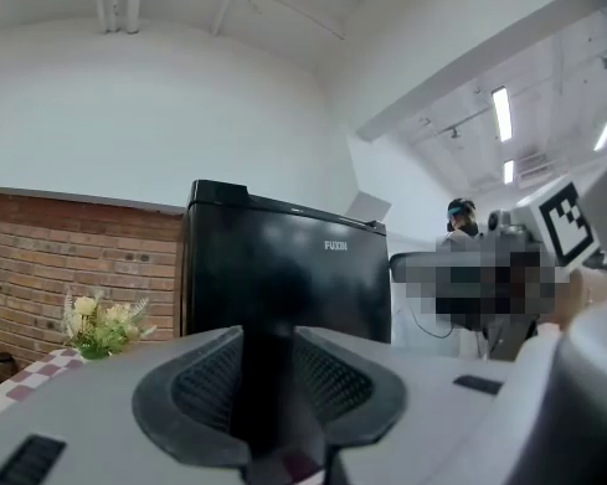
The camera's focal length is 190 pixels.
### Taking depth into account, what's the distance between the spot at pixel 119,104 and the fridge at 283,277?
About 122.5 centimetres, straight-line.

### Estimate the distance from the camera to the flowers at 106,324.
Its depth is about 21.0 centimetres.

### What's the depth to the spot at pixel 160,107?
68.2 centimetres or so.

### Using depth, how far is the flowers at 106,324 from the spot at pixel 160,107?
About 108.5 centimetres, straight-line.

### Is the fridge at 283,277 in front of the spot at pixel 119,104, as seen from the camera?
yes

### If I drew a straight line from the spot at pixel 272,176 to the spot at pixel 431,153, how long would it be?
About 326.8 centimetres.

### How far does the spot at pixel 113,232 sit from the spot at pixel 287,115?
It's about 132.8 centimetres.

### How far into the scene is the spot at pixel 272,176, counting from the camera?
The spot at pixel 272,176 sits about 103.2 centimetres away.

